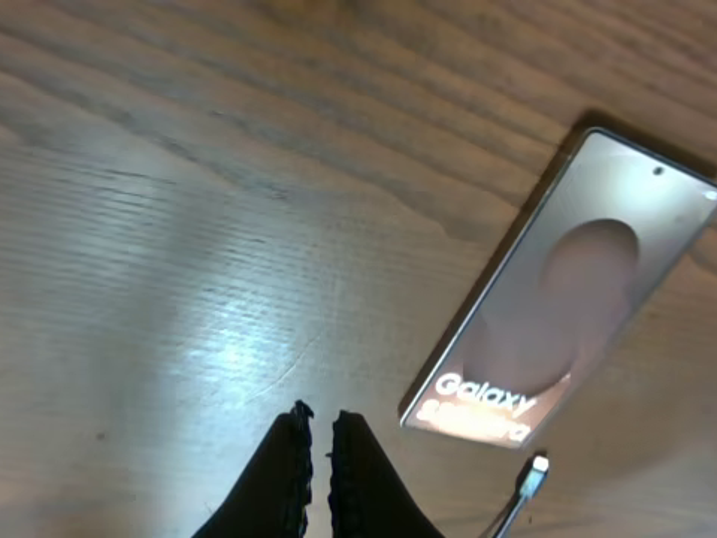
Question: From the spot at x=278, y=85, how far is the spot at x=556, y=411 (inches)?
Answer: 9.1 in

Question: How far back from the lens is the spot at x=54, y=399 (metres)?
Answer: 0.213 m

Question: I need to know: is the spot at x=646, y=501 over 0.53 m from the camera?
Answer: no

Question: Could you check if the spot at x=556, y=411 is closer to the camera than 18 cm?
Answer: no

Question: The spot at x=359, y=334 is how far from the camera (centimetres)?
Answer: 22.9 cm

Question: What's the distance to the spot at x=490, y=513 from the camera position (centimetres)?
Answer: 32.7 cm

